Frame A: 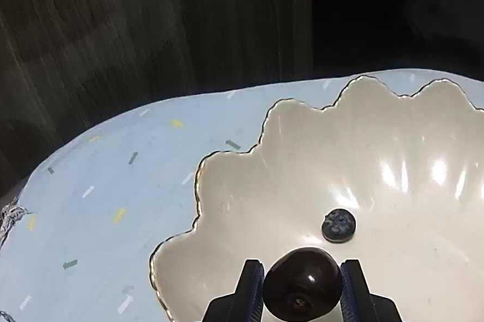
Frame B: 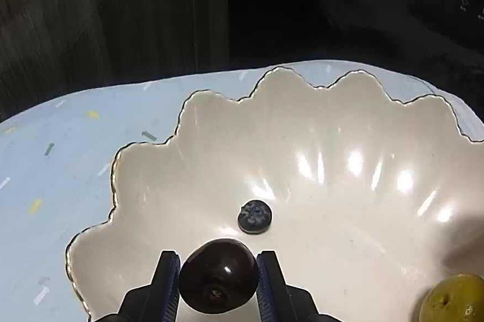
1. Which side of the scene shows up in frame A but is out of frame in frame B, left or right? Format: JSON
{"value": "left"}
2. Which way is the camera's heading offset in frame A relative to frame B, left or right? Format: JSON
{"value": "left"}
